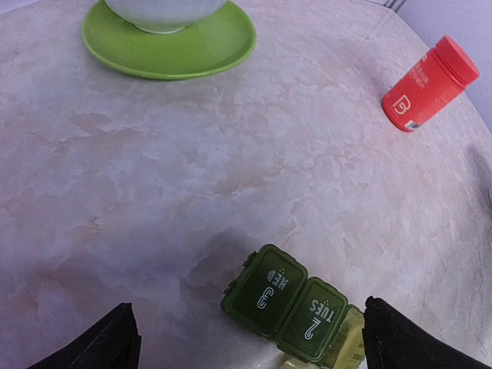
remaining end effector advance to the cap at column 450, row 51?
roughly 5.7 in
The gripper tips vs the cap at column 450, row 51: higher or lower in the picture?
lower
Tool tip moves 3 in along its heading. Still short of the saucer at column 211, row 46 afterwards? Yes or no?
yes
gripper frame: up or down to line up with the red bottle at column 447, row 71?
up
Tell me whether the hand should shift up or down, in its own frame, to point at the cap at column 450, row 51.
up
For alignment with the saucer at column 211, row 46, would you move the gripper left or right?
left
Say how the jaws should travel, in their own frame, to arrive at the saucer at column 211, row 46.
1.2 in to the left, then 4.0 in up, then 6.9 in forward
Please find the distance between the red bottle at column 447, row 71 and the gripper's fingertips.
roughly 9.9 in
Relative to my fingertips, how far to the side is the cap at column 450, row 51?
7.1 in to the right
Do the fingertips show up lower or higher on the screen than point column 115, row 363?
higher
